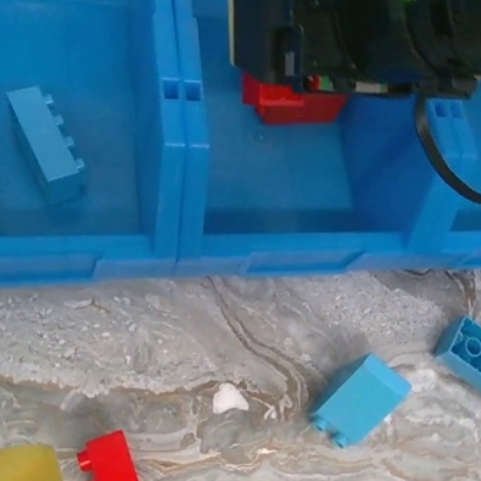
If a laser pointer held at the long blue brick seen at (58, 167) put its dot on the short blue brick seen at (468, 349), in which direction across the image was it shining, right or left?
right
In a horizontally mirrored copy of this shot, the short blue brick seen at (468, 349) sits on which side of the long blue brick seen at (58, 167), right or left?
left
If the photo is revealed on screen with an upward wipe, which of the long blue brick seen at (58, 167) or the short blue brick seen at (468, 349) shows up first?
the short blue brick
